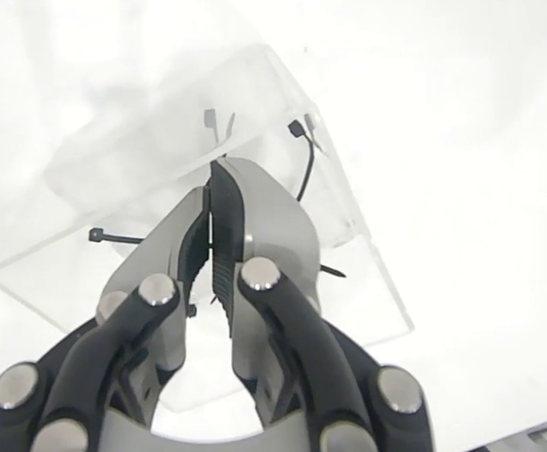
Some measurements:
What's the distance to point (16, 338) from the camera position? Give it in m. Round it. about 0.18 m
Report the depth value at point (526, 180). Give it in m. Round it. about 0.16 m
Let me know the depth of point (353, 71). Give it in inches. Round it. about 5 in
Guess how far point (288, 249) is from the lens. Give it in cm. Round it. about 10 cm
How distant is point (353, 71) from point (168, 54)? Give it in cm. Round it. about 6 cm
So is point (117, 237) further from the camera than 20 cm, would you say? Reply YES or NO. NO
